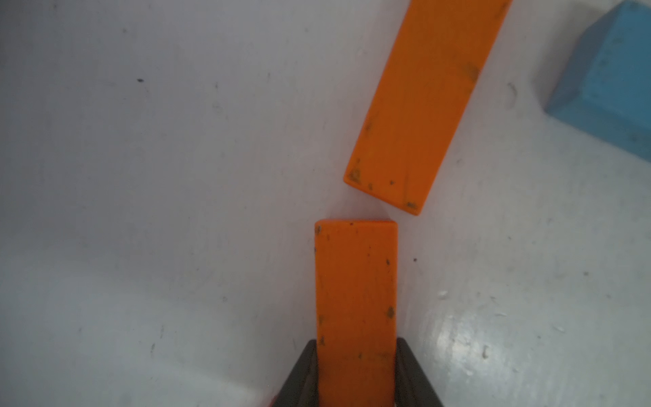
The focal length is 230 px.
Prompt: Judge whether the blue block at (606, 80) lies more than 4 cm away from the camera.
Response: yep

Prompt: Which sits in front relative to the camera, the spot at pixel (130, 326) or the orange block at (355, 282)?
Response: orange block at (355, 282)

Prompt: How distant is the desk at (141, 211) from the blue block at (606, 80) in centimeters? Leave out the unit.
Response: 17.0

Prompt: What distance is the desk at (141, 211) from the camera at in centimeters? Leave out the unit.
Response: 9.6

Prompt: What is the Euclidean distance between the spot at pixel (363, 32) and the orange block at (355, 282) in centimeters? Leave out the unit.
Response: 8.4

